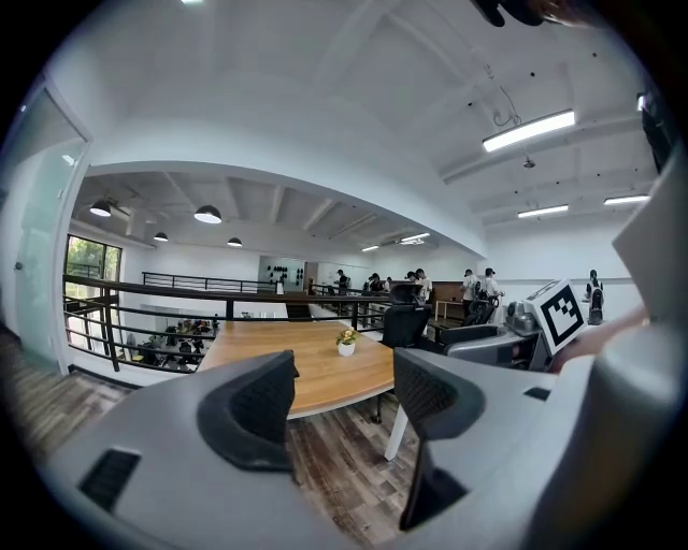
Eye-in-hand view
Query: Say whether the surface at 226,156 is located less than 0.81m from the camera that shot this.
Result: No.
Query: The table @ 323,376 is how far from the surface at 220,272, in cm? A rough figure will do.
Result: 629cm.
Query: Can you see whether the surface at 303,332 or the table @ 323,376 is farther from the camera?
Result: The surface at 303,332.
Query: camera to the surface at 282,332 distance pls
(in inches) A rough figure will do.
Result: 42in.
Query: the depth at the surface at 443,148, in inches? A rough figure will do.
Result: 86in.
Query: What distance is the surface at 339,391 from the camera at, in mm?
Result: 503mm.
